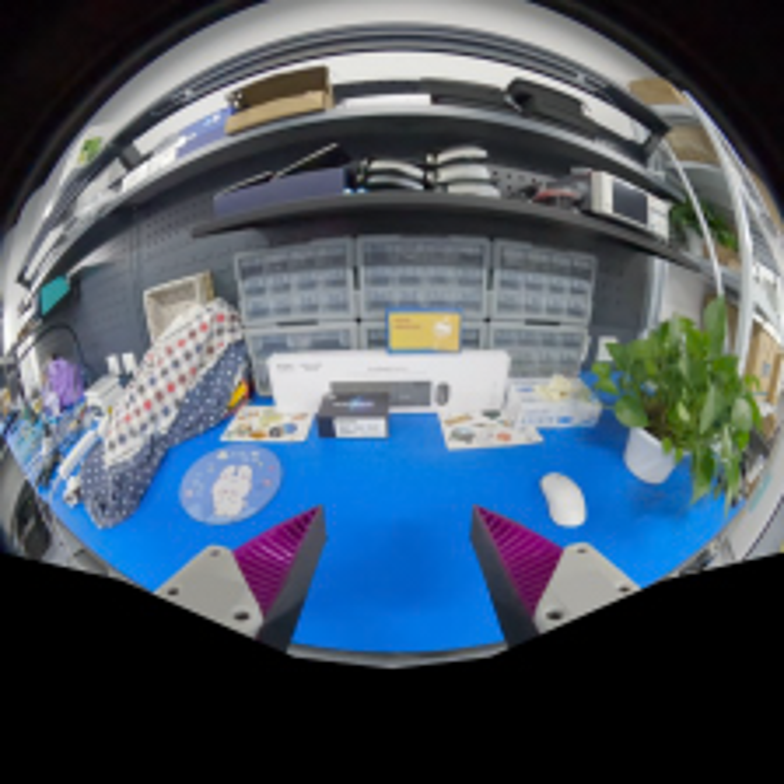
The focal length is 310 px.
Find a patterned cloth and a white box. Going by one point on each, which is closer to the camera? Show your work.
Patterned cloth: at (180, 358), depth ≈ 57.5 cm
White box: at (467, 379), depth ≈ 64.8 cm
Compare the depths: 57.5 < 64.8
Answer: patterned cloth
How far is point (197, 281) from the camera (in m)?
0.678
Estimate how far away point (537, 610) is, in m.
0.063
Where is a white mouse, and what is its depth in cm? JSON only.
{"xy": [565, 498], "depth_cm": 39.2}
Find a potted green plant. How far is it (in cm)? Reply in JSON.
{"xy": [652, 397], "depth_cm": 47.5}
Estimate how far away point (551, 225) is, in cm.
64.8
